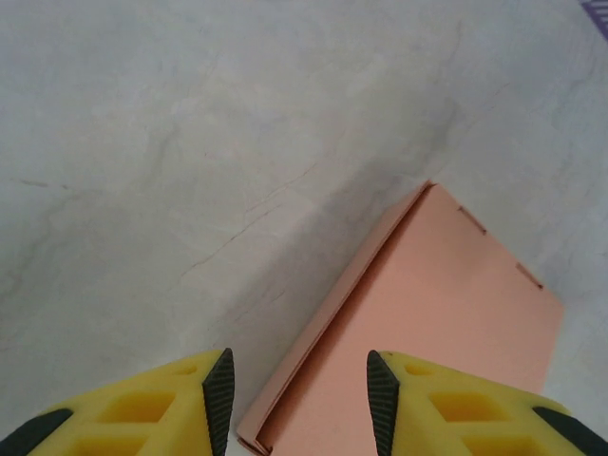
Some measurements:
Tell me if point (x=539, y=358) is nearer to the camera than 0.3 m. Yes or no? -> Yes
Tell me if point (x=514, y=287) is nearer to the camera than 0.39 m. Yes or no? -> Yes
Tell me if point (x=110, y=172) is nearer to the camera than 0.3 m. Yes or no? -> Yes
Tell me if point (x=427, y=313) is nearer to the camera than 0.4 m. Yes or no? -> Yes
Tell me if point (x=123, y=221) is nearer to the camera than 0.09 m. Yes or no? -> No
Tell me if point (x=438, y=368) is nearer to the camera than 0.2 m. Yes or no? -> Yes
